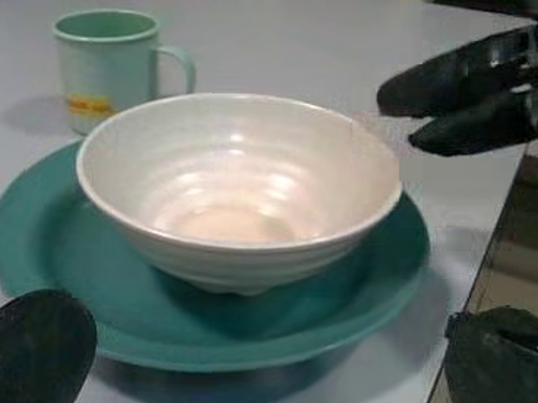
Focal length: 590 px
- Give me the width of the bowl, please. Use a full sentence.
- Measured across, the bowl comes to 13.9 centimetres.
